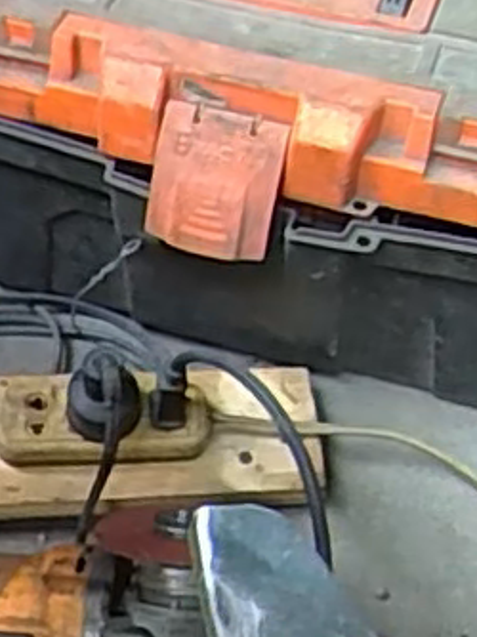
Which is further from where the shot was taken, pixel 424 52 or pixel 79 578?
pixel 424 52

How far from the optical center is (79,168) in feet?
1.90

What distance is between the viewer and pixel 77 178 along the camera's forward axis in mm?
589

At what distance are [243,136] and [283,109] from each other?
23 millimetres

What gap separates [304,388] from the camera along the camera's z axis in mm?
637

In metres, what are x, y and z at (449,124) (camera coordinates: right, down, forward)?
(0.098, -0.090, 0.521)

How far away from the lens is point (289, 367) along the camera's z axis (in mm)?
645

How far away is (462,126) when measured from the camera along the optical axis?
51.9 cm

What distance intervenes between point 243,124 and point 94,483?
19.9 centimetres

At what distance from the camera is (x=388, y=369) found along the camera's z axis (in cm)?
65.7

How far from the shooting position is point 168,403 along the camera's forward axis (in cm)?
58.8

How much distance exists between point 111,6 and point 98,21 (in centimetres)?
2.7

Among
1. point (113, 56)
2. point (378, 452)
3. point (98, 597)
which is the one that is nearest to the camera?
point (98, 597)

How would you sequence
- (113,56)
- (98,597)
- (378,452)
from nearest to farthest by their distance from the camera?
(98,597) < (113,56) < (378,452)

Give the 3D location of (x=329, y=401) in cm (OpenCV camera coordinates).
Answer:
(5.5, 5.1, 67.6)

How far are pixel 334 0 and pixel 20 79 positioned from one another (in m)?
0.17

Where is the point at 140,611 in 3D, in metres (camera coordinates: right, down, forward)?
(-0.043, 0.129, 0.489)

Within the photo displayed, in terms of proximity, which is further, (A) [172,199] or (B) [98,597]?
(A) [172,199]

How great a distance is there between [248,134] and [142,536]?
19.5 centimetres

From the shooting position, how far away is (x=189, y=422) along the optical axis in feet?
1.91

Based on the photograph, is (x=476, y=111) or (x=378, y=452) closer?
(x=476, y=111)

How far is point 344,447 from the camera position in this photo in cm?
64.0

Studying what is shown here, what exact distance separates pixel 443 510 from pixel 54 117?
299 millimetres
